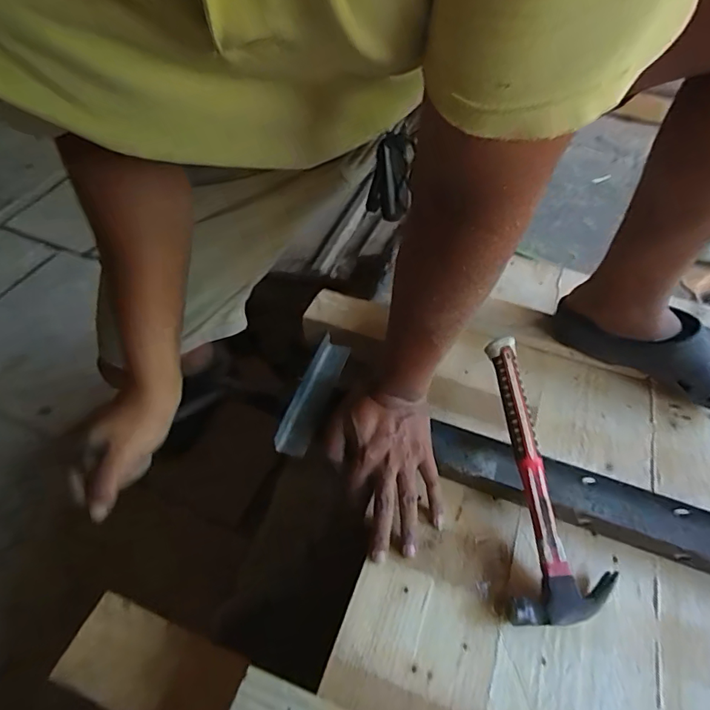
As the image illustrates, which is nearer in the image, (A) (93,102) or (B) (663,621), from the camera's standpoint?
(A) (93,102)

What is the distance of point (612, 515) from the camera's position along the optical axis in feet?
1.647

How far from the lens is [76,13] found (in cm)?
20.6

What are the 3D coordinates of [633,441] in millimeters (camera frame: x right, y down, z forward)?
(324, 100, 564)

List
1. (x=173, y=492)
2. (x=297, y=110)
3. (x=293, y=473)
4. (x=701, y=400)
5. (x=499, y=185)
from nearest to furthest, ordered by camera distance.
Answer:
(x=499, y=185), (x=297, y=110), (x=701, y=400), (x=293, y=473), (x=173, y=492)

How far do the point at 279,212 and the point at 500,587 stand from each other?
16.47 inches

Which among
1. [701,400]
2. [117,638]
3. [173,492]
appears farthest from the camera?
[173,492]

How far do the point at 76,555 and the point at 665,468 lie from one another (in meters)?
0.848

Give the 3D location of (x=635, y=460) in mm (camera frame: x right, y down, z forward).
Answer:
(315, 118, 545)

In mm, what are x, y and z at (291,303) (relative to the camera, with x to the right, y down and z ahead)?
(-161, -132, 1235)

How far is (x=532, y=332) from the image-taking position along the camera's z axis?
644 millimetres

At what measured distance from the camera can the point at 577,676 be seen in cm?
41.1

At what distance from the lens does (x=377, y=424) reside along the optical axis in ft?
1.572

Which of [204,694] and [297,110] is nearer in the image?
[297,110]

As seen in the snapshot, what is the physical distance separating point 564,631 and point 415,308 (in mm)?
316

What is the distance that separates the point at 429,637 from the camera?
0.422 meters

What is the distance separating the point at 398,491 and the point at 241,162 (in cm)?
32.3

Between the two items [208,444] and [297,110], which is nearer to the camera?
[297,110]

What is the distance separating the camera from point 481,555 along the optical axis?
471mm

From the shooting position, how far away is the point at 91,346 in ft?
4.586

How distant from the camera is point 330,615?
0.621m

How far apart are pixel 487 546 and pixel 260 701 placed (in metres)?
0.240

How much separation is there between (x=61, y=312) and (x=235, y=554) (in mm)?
970
